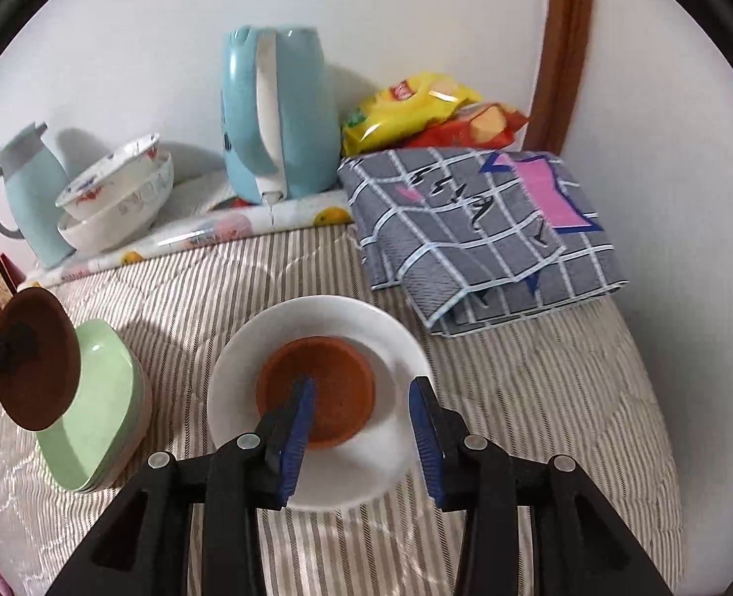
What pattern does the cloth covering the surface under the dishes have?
Narrow stripes
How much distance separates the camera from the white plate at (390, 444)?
Approximately 150 millimetres.
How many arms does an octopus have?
An octopus has eight arms.
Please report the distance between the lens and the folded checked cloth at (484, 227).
Approximately 255 millimetres.
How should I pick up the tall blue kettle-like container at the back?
By its pale handle
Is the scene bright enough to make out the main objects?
Yes, the scene is well lit and the main objects are easy to make out.
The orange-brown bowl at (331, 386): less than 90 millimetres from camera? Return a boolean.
False
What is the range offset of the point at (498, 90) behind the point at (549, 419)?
Approximately 193 millimetres.
